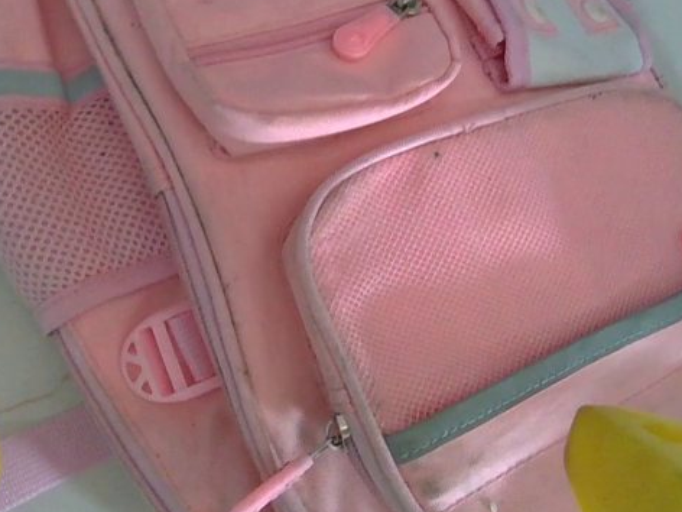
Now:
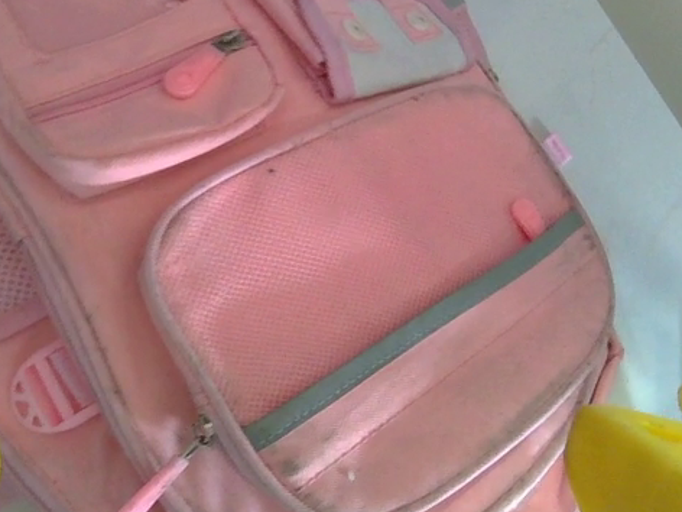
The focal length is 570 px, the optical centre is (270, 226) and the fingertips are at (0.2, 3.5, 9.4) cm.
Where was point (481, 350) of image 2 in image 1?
[645, 389]
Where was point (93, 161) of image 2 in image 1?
[255, 115]
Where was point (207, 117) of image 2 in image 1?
[377, 85]
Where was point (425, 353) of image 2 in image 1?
[585, 383]
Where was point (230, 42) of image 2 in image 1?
[405, 6]
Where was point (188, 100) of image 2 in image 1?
[357, 63]
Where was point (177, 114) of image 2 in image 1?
[345, 77]
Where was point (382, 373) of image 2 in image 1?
[537, 399]
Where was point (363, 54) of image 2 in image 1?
[542, 39]
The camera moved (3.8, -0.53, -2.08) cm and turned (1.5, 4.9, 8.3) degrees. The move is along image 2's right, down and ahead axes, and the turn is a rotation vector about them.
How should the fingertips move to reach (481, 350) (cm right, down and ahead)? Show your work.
Match in image 1: (645, 389)
Lens distortion: small
With the camera's turn undone = (645, 389) rotated by (-1.5, -4.9, -8.3) degrees = (600, 346)
Shift in x = 600 - 481 = 119 px
Pixels from centre = 600 - 270 = 330 px
Depth = (focal length * move right - pixels from centre * move ahead) / shift = (570 * 3.8 - 330 * (-2.08)) / 119 = (2166 - (-686.4)) / 119 = 2852.4 / 119 = 24.0 cm
Right of the camera = (x - centre x) * depth / focal length = (481 - 270) * 24.0 / 570 = 8.9 cm
Down from the camera = (y - centre y) * depth / focal length = (350 - 226) * 24.0 / 570 = 5.2 cm
Offset = (right, down, depth) - fingertips = (8.9, 5.2, 24.0) - (0.2, 3.5, 9.4) = (8.7, 1.7, 14.6) cm
Would closing now pinch that exact spot? no
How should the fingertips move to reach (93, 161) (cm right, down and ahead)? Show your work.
Match in image 1: (255, 115)
Lens distortion: small
With the camera's turn undone = (255, 115) rotated by (-1.5, -4.9, -8.3) degrees = (191, 137)
Shift in x = 191 - 93 = 98 px
Pixels from centre = 191 - 270 = -79 px
Depth = (focal length * move right - pixels from centre * move ahead) / shift = (570 * 3.8 - (-79) * (-2.08)) / 98 = (2166 - 164.32) / 98 = 2001.68 / 98 = 20.4 cm
Right of the camera = (x - centre x) * depth / focal length = (93 - 270) * 20.4 / 570 = -6.3 cm
Down from the camera = (y - centre y) * depth / focal length = (161 - 226) * 20.4 / 570 = -2.3 cm
Offset = (right, down, depth) - fingertips = (-6.3, -2.3, 20.4) - (0.2, 3.5, 9.4) = (-6.5, -5.8, 11.0) cm
Would closing now pinch that exact spot? no
